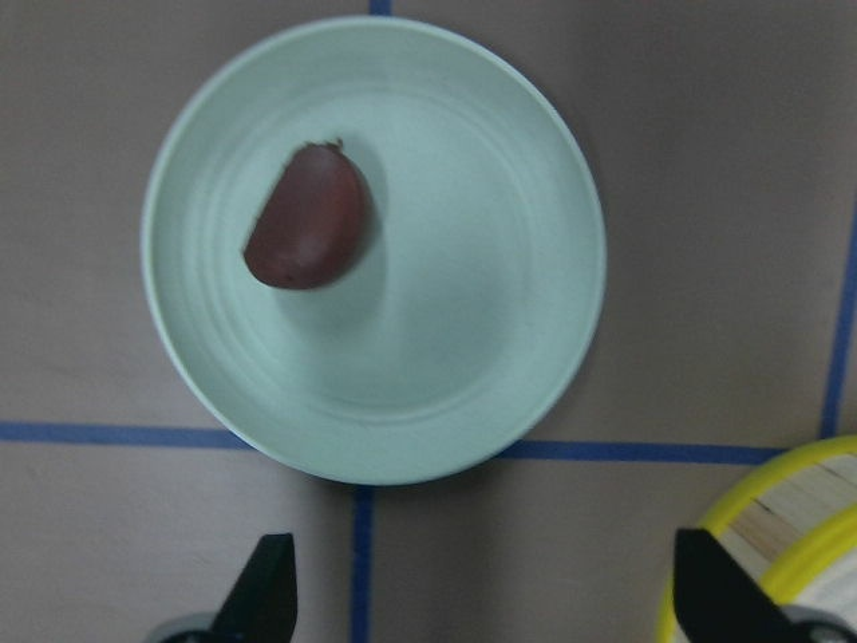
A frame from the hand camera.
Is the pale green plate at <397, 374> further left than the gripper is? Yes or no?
Yes
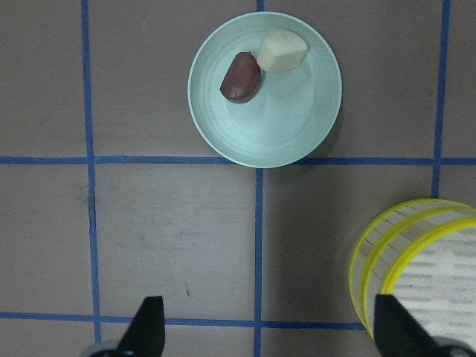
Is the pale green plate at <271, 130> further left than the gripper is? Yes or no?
No
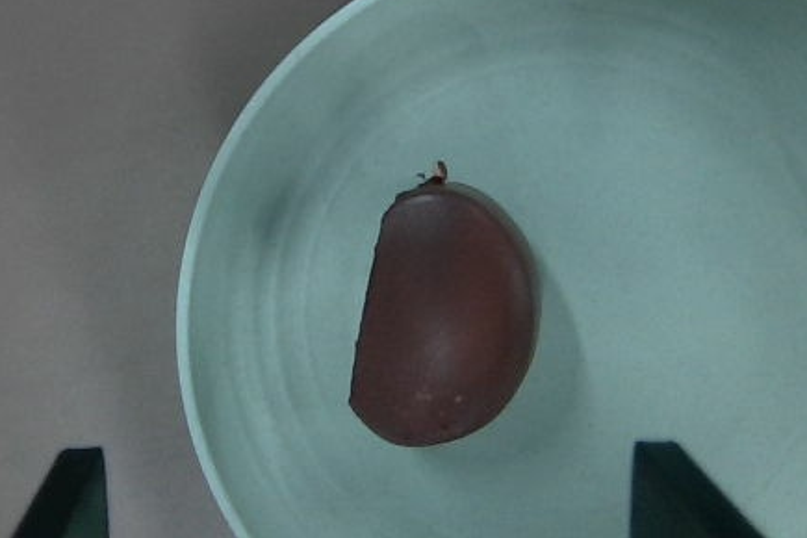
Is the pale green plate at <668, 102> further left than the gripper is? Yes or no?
No
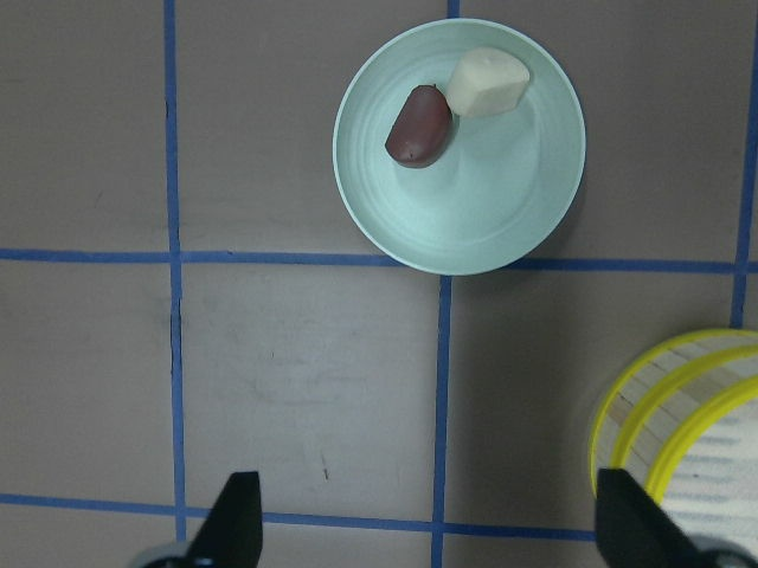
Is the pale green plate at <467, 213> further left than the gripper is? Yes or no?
No
